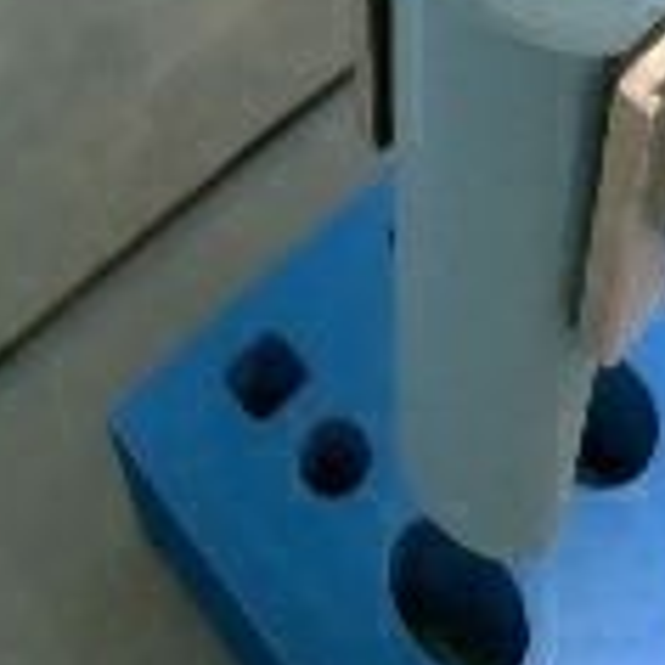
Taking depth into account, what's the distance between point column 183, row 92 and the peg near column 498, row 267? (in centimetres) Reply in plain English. About 27.7 cm.
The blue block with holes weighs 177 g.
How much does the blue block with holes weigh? The blue block with holes weighs 177 g.
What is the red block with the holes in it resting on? The block is blue, not red; it's on a greyish surface.
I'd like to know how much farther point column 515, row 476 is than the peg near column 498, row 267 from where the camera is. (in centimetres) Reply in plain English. by 2.8 cm
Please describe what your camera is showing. A grey-green bar with a rounded end is held over a blue block with several dark holes, which sits on a greyish surface.
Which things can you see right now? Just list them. Grey-green rounded bar, blue block with holes, tan metallic piece, greyish surface
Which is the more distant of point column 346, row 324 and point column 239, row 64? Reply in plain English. Point column 239, row 64, I'd say.
